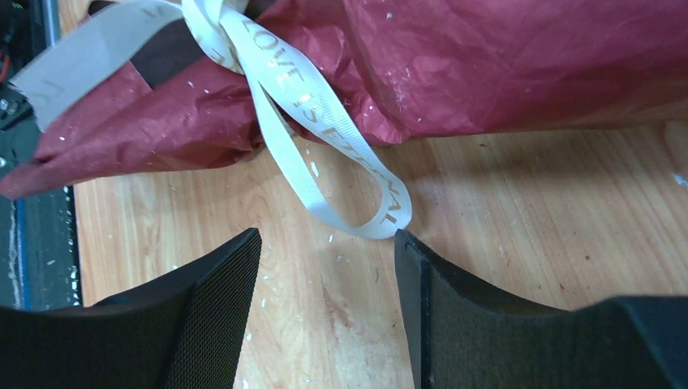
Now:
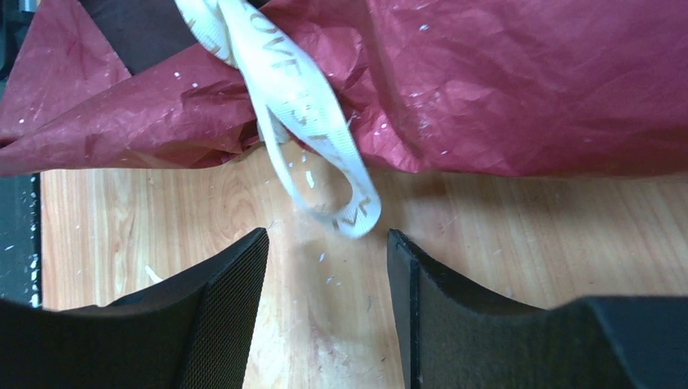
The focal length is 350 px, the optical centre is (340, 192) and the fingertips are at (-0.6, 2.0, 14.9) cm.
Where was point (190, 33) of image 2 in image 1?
[198, 48]
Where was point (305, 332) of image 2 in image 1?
[321, 308]
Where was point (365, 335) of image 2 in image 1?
[376, 305]
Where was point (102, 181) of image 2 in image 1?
[129, 193]
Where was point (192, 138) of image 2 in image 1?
[208, 138]
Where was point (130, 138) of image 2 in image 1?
[154, 143]
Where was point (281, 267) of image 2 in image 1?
[295, 252]
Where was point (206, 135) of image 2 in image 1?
[219, 134]
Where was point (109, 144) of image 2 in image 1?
[137, 150]
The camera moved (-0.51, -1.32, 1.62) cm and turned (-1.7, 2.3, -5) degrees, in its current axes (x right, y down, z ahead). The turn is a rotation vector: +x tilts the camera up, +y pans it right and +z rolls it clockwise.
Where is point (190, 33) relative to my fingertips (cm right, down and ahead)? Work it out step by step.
Match in image 1: (198, 48)
Lens distortion: small
Corrected for the turn = (198, 48) rotated by (1.7, -2.3, 5) degrees = (193, 20)
Disparity in y = 20 − 33 = -13 px
Pixels from centre = 20 − 192 = -172 px
Depth = (focal length × move down − pixels from centre × move ahead) / disparity = (350 × (-1.32) − (-172) × 1.62) / (-13) = (-462 − (-278.64)) / (-13) = -183.36 / (-13) = 14.1 cm
Right of the camera = (x − centre x) × depth / focal length = (190 − 340) × 14.1 / 350 = -6.0 cm
Down from the camera = (y − centre y) × depth / focal length = (33 − 192) × 14.1 / 350 = -6.4 cm
Offset = (right, down, depth) − fingertips = (-6.0, -6.4, 14.1) − (-0.6, 2.0, 14.9) = (-5.4, -8.4, -0.8) cm
Between the fingers? no
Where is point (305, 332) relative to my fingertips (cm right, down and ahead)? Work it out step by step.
Match in image 1: (321, 308)
Lens distortion: small
Corrected for the turn = (321, 308) rotated by (1.7, -2.3, 5) degrees = (298, 294)
Disparity in y = 294 − 332 = -38 px
Pixels from centre = 294 − 192 = 102 px
Depth = (focal length × move down − pixels from centre × move ahead) / disparity = (350 × (-1.32) − 102 × 1.62) / (-38) = (-462 − 165.24) / (-38) = -627.24 / (-38) = 16.5 cm
Right of the camera = (x − centre x) × depth / focal length = (305 − 340) × 16.5 / 350 = -1.6 cm
Down from the camera = (y − centre y) × depth / focal length = (332 − 192) × 16.5 / 350 = 6.6 cm
Offset = (right, down, depth) − fingertips = (-1.6, 6.6, 16.5) − (-0.6, 2.0, 14.9) = (-1.0, 4.6, 1.6) cm
Between the fingers? no
